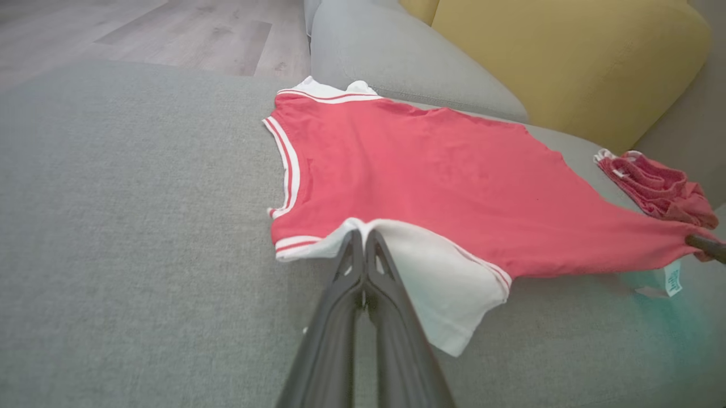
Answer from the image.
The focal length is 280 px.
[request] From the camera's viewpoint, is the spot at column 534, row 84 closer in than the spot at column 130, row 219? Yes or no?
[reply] No.
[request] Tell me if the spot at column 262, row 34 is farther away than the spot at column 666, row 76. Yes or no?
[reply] Yes.
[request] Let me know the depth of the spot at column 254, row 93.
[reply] Close to 36.3 cm.
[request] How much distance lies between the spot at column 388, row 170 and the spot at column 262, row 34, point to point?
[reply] About 193.9 cm, straight-line.
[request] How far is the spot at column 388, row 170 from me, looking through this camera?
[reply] Depth: 29.6 cm.
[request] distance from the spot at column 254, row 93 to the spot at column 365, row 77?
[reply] 33.4 cm
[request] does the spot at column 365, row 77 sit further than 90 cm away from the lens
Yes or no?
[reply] No.
